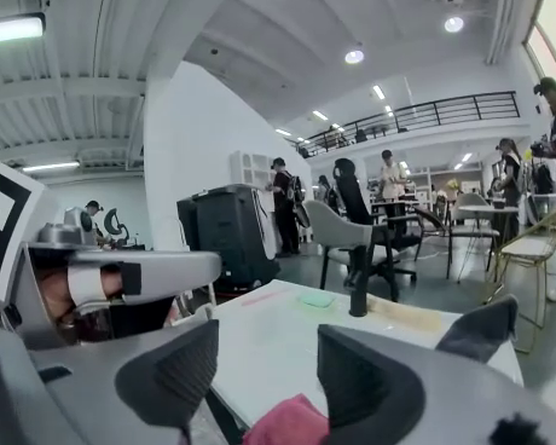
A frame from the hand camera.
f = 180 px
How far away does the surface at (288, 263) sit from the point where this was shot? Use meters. 2.52
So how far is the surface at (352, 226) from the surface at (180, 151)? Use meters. 2.43
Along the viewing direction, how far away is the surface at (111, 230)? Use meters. 0.94
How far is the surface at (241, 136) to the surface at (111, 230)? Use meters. 2.85
